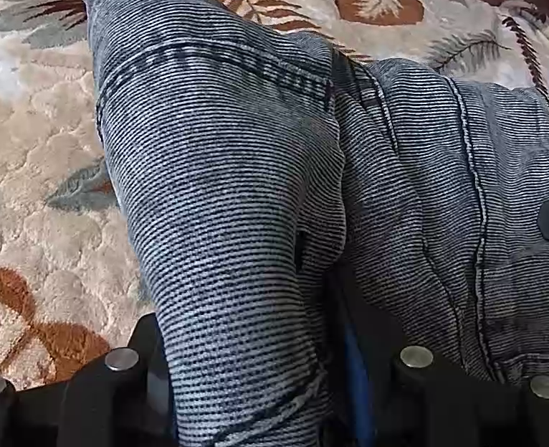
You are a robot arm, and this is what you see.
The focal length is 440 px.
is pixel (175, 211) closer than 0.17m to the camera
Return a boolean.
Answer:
true
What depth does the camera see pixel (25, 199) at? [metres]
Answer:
0.201
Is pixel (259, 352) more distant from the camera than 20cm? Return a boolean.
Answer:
false
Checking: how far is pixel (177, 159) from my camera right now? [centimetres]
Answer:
9.5
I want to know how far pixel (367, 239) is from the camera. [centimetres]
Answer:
12.9
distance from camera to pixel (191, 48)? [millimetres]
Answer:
106
